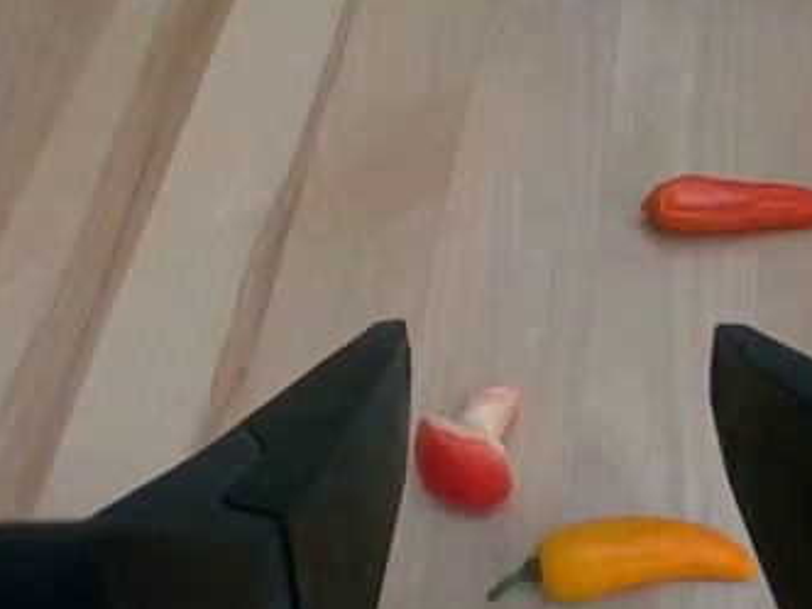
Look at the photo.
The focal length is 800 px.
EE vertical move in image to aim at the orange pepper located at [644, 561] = down
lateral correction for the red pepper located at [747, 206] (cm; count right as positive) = 6.3
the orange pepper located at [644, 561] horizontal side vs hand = right
